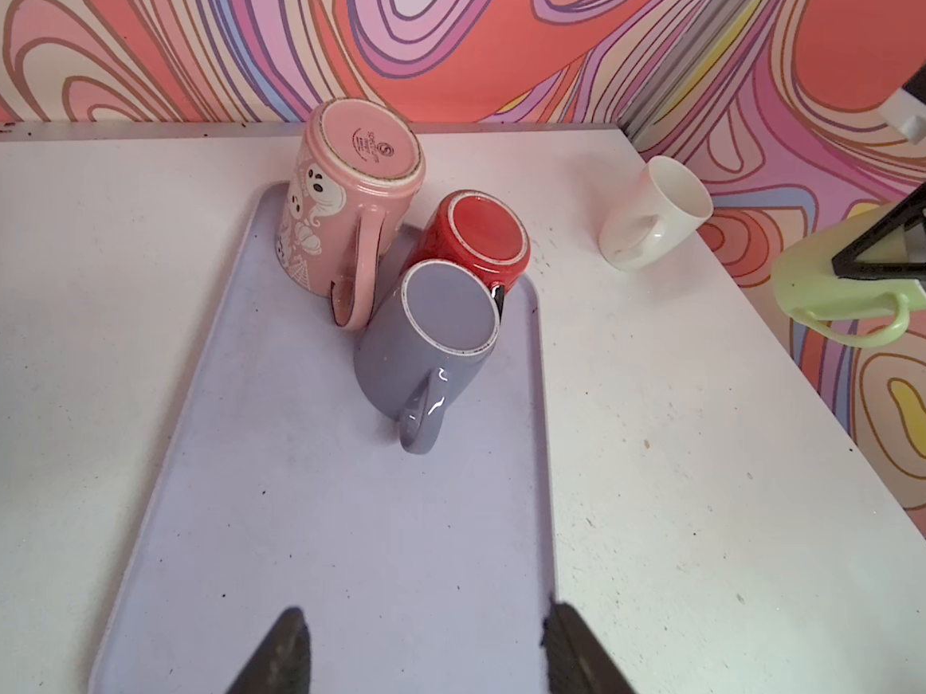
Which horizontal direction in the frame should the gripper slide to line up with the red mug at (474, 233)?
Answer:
right
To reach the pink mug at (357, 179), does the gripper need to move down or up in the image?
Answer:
up
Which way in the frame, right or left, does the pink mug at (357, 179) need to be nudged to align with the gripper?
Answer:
right
